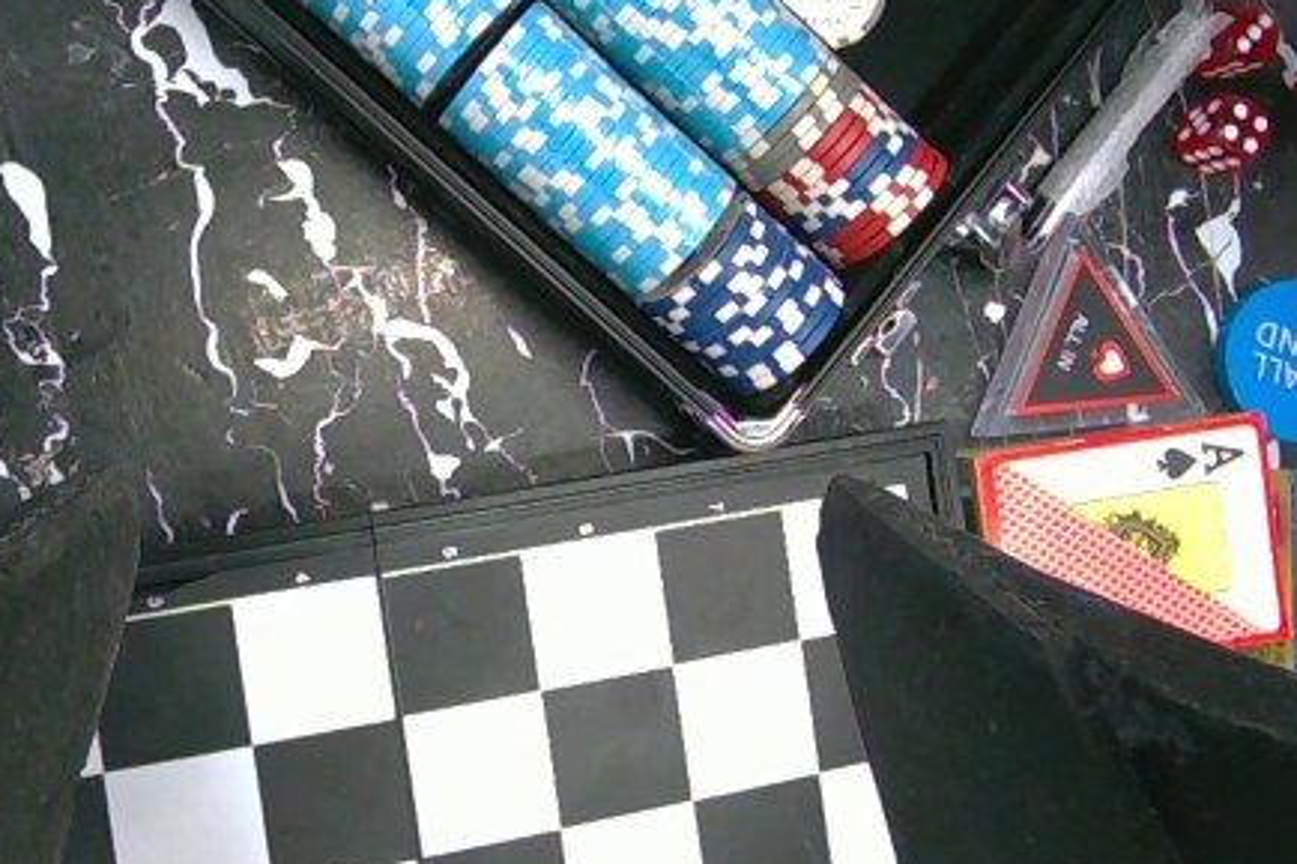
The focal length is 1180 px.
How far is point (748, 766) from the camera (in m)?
0.305
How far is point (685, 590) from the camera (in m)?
0.304
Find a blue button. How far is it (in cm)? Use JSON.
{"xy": [1295, 351], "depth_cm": 35.3}
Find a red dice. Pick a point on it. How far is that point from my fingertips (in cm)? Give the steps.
Where the fingertips would meet: pixel (477, 505), depth ~ 14.9 cm
Red dice: pixel (1226, 130), depth ~ 34.0 cm
Forward = object depth - fingertip depth = 34.0 - 14.9 = 19.1 cm
Right of the fingertips ~ 21.7 cm
Down from the fingertips ~ -8.6 cm
Total distance = sqrt(forward**2 + right**2 + down**2) = sqrt(19.1**2 + 21.7**2 + (-8.6)**2) = 30.2 cm
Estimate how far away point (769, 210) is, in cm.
30.8
